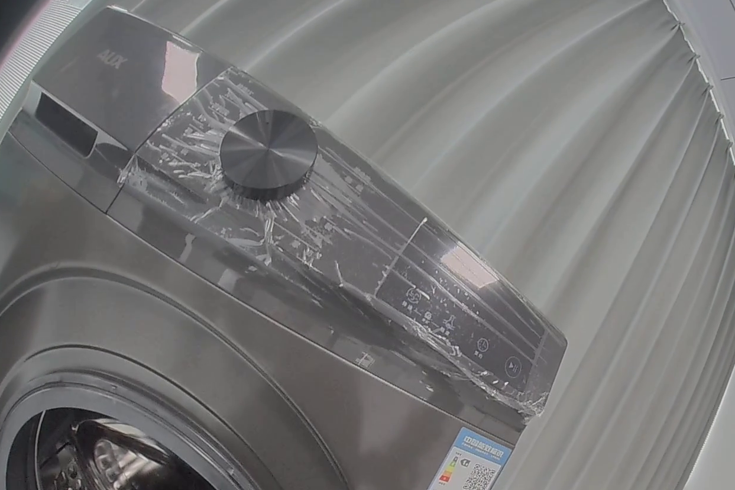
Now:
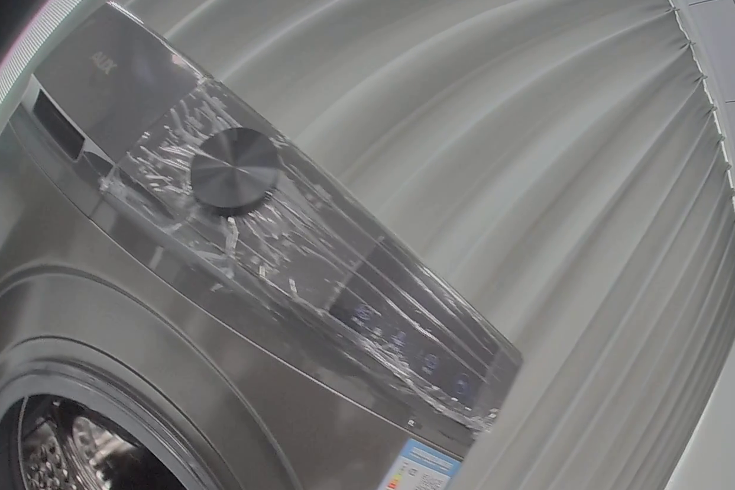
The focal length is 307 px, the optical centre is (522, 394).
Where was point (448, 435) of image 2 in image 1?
[501, 421]
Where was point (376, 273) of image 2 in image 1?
[422, 255]
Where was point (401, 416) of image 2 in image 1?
[453, 404]
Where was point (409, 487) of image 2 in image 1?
[461, 479]
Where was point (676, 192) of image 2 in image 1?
[682, 172]
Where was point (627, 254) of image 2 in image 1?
[641, 237]
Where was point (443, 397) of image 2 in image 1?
[495, 382]
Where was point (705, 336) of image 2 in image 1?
[721, 316]
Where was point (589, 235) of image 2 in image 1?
[602, 220]
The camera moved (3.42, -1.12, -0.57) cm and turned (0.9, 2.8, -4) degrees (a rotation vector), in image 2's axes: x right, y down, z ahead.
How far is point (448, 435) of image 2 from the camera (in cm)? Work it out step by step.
In image 1: (501, 421)
Lens distortion: small
Without the rotation = (501, 421) rotated by (-0.9, -2.8, 4) degrees = (484, 424)
Disparity in x = 484 - 448 = 36 px
Pixels from centre = 484 - 522 = -38 px
Depth = (focal length * move right - pixels from centre * move ahead) / disparity = (307 * 3.42 - (-38) * (-0.57)) / 36 = (1049.94 - 21.66) / 36 = 1028.28 / 36 = 28.6 cm
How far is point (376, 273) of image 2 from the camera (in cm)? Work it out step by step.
In image 1: (422, 255)
Lens distortion: too large to triangulate
Depth: about 20.5 cm
